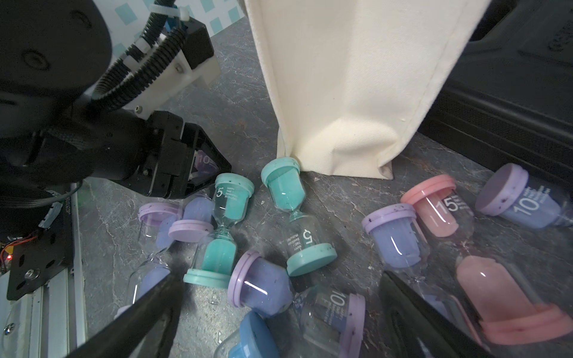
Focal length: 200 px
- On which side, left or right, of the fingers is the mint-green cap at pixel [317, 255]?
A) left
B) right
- B) right
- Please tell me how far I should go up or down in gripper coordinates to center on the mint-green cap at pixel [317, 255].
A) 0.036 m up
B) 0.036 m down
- B) 0.036 m down
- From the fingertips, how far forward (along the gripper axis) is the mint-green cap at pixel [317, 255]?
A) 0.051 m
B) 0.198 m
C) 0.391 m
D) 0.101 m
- A) 0.051 m
